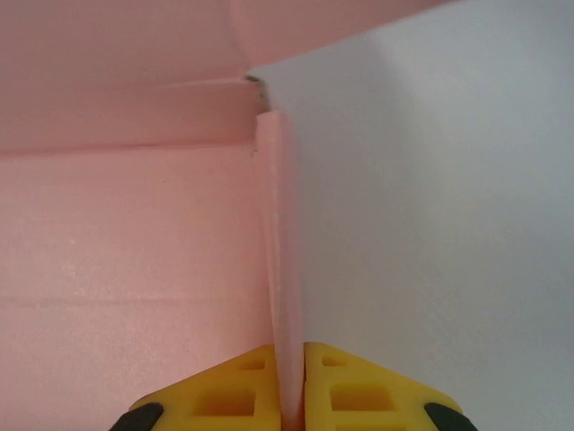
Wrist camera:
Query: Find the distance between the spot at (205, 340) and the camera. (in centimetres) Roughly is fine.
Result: approximately 10 centimetres
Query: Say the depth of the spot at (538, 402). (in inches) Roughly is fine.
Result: approximately 4 inches
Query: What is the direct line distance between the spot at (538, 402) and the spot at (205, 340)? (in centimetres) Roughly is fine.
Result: approximately 9 centimetres
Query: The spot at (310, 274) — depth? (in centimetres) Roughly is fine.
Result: approximately 10 centimetres
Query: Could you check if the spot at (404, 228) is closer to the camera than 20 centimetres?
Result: yes
